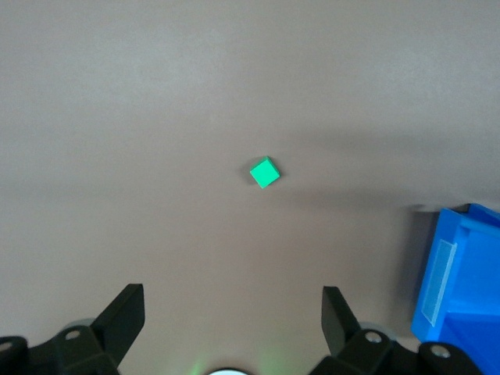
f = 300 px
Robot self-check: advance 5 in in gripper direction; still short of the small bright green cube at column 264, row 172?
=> yes
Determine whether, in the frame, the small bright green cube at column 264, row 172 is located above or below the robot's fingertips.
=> above
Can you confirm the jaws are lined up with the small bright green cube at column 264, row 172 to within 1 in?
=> no
